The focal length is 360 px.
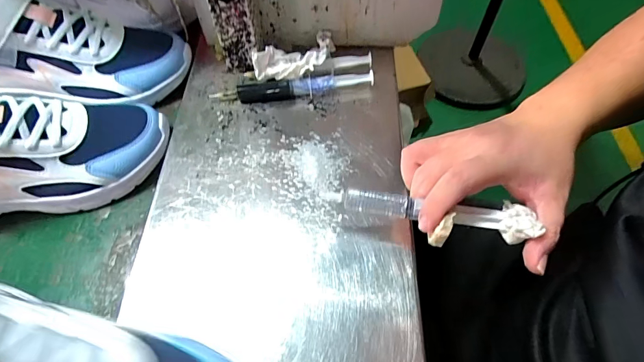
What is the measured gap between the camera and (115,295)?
0.33 metres

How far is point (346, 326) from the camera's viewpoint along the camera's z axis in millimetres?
279

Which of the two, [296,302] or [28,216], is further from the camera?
[28,216]

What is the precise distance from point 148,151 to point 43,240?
13.3cm

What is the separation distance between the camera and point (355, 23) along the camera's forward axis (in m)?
0.41

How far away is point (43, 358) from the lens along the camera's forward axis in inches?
6.80

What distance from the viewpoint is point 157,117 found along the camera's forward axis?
37.0 cm

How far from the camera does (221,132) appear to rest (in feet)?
1.24

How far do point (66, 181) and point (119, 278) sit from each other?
0.11 meters

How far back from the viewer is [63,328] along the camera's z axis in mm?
186

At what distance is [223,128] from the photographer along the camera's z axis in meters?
0.38

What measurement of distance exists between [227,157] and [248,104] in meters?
0.07

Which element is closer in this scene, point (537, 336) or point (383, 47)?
point (537, 336)

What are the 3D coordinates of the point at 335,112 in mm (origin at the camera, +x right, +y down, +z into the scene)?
(14, -73, 389)

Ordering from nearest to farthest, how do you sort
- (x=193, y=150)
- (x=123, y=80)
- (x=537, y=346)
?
(x=537, y=346) → (x=193, y=150) → (x=123, y=80)

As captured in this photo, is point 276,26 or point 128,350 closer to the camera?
point 128,350

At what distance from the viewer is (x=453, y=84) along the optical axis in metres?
1.57

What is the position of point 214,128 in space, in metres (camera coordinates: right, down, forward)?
(-0.112, -0.055, 0.381)

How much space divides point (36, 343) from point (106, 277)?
172 mm

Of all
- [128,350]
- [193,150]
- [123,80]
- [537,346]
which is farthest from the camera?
[123,80]

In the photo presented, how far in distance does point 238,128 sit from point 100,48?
0.18 metres

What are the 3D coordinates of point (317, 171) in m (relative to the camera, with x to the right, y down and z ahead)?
(-0.005, -0.009, 0.349)

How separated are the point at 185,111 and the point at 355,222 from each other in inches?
8.68
